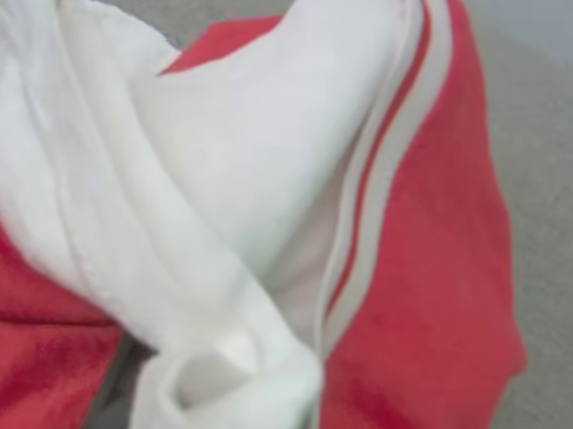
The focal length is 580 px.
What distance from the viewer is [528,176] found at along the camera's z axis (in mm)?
262

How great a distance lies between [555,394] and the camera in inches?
7.76

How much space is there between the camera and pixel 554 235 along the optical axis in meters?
0.242

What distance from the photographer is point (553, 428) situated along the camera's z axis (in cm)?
19.0

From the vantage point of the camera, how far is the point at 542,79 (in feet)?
1.038

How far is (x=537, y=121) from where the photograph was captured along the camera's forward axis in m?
0.290
